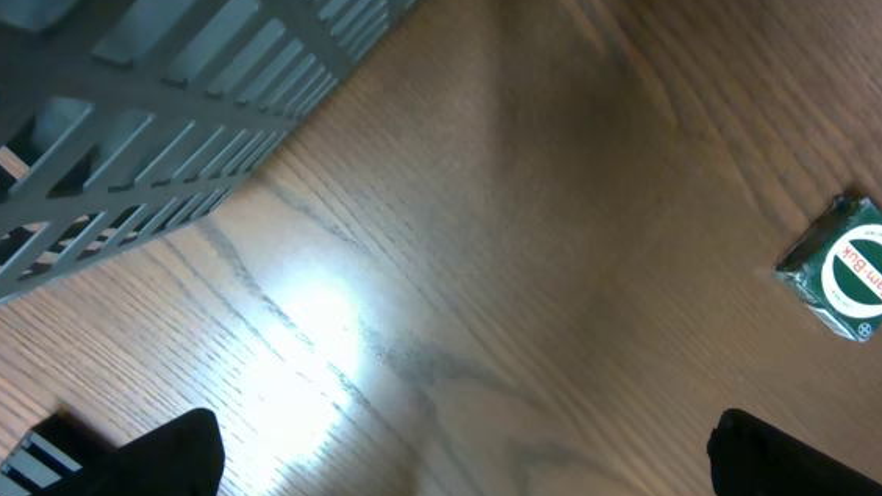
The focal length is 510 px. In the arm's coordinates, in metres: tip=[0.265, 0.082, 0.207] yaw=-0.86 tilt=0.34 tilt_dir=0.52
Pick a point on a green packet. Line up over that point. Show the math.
Green packet: pixel (853, 268)
Spot straight below the gripper: (436, 274)
Error right in the image ≈ 0.248 m
Error up in the image ≈ 0.008 m
Image right, in the arm's axes = (cos(yaw), sin(yaw)) = (cos(-0.86), sin(-0.86)) = (0.652, -0.758)
Image up, in the arm's axes = (-sin(yaw), cos(yaw)) = (0.758, 0.652)
Move = error right × image right + error up × image up = 0.248 × (0.652, -0.758) + 0.008 × (0.758, 0.652) = (0.168, -0.183) m
Target = tip + move = (0.265, 0.082) + (0.168, -0.183) = (0.433, -0.101) m
Distance to move = √(0.168² + (-0.183)²) = 0.248 m
Lined up to begin with (within 0.02 m)? 0.248 ≥ 0.02, so no
